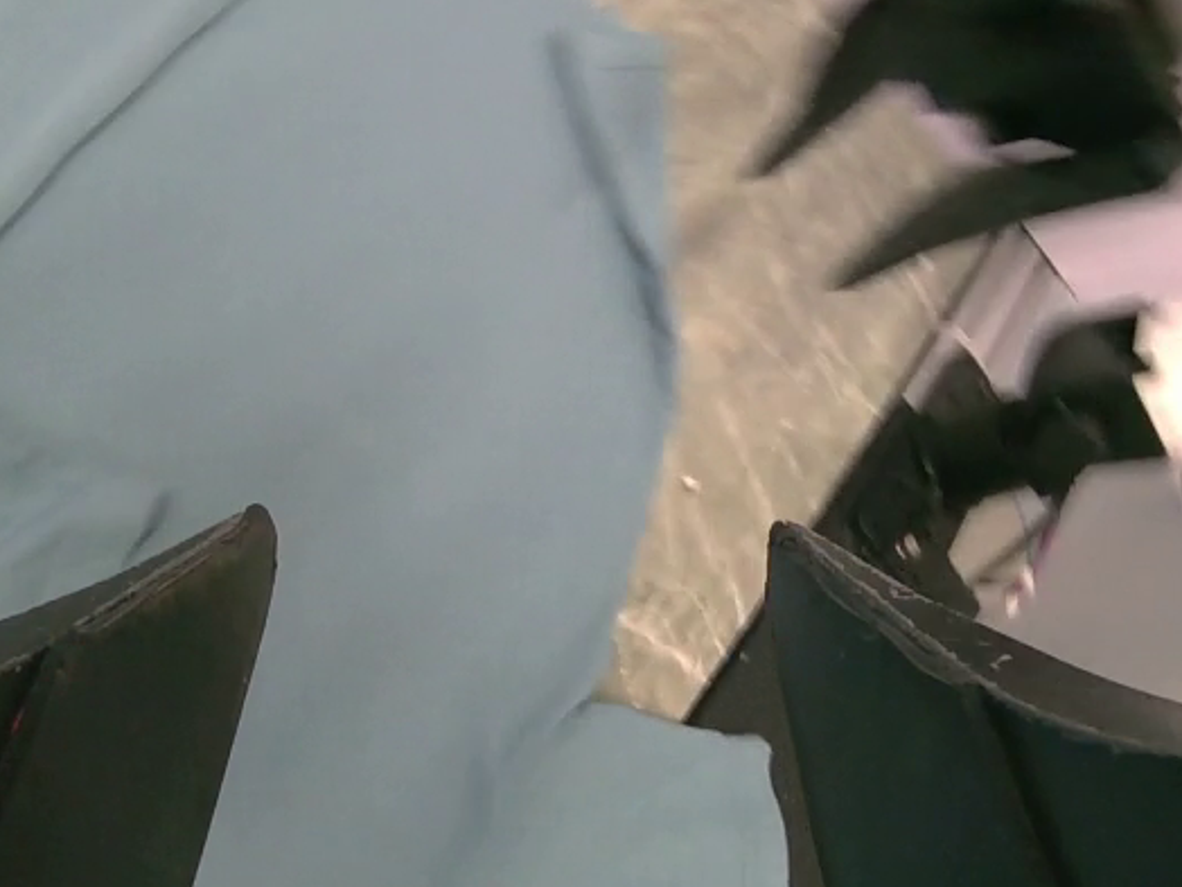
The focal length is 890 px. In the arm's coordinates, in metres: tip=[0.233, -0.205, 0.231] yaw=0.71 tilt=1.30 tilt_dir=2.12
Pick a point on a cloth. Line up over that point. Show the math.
Cloth: at (247, 192)
Where the gripper would land: (231, 666)
Gap right in the picture ≈ -0.022 m
Gap up in the picture ≈ 0.203 m
Picture right, in the arm's axes = (cos(yaw), sin(yaw)) = (cos(0.71), sin(0.71)) = (0.758, 0.652)
Picture up, in the arm's axes = (-sin(yaw), cos(yaw)) = (-0.652, 0.758)
Move = gap right · picture right + gap up · picture up = -0.022 · (0.758, 0.652) + 0.203 · (-0.652, 0.758) = (-0.149, 0.140) m
New position = tip + move = (0.233, -0.205) + (-0.149, 0.140) = (0.084, -0.065) m
Distance to move = √((-0.149)² + 0.140²) = 0.204 m
Lined up before moving (within 0.02 m)? 0.204 ≥ 0.02, so no
